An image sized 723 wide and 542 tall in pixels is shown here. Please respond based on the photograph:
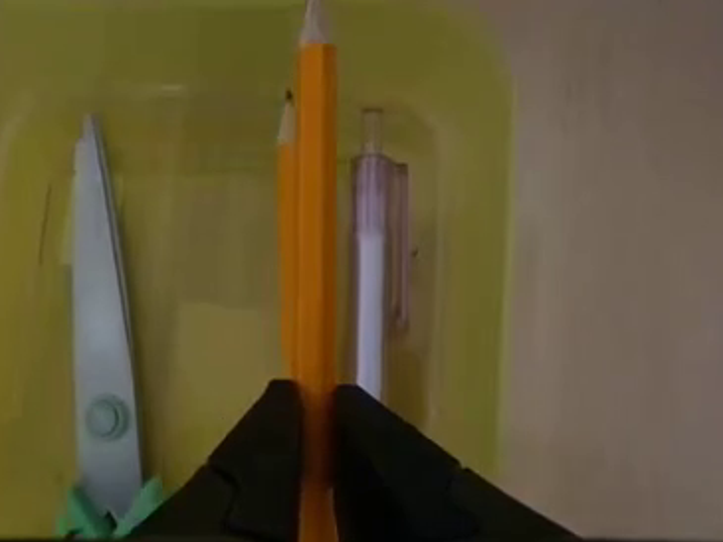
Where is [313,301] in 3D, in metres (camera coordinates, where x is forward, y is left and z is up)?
(0.101, 0.008, -0.005)

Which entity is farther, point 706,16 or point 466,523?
point 706,16

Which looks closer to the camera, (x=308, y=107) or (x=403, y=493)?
(x=403, y=493)

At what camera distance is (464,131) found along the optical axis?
164 millimetres

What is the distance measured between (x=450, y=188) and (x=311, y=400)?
0.078 metres

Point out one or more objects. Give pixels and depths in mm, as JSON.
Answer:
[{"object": "pale pen", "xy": [375, 246], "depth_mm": 152}, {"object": "orange pencil", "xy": [311, 208], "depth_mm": 103}, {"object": "scissors", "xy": [96, 347], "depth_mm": 141}]

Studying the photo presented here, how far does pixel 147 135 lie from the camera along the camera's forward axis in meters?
0.158

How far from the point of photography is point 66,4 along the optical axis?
0.482ft

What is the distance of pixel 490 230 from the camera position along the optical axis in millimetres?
160

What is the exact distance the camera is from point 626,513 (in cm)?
14.8

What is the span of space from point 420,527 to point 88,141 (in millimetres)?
130

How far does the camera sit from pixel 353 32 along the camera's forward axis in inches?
6.33

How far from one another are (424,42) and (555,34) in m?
0.034

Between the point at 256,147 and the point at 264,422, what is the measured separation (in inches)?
3.52

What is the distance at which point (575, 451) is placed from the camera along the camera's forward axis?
0.493ft

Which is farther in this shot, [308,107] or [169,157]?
[169,157]

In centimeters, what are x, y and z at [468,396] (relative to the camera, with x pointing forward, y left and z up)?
(15.1, -2.4, -2.9)

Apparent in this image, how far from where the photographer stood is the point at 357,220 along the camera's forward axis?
0.502ft
